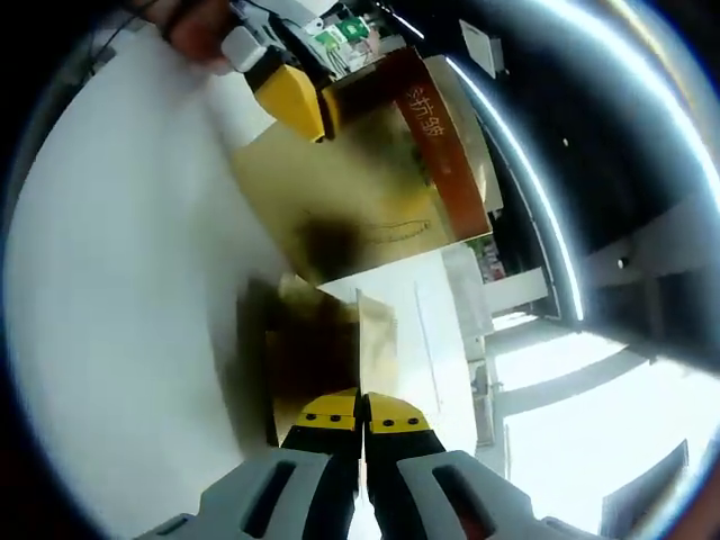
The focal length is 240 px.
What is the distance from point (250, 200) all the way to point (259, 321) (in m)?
0.09

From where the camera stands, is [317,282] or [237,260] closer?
[237,260]

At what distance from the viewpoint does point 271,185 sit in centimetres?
14.9

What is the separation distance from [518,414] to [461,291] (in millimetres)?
1609

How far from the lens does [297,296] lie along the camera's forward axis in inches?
6.20

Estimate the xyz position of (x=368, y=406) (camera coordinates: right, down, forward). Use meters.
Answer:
(-0.001, 0.059, 0.099)

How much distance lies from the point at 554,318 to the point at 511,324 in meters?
1.20

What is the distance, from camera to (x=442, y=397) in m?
0.48

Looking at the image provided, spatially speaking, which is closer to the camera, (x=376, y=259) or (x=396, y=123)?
(x=396, y=123)

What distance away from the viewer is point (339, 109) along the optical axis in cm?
11.2

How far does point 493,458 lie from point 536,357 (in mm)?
2643

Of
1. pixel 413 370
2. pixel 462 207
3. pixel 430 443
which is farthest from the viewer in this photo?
pixel 413 370

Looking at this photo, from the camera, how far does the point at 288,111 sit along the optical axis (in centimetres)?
10.1

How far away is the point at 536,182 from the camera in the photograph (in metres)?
3.21

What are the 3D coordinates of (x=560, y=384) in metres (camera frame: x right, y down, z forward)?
(2.159, 1.213, 1.882)

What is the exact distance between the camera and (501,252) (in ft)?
18.15

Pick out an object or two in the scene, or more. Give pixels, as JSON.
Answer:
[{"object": "flat gold-coloured single mask packet", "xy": [378, 343]}]

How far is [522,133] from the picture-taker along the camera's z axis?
2.92m
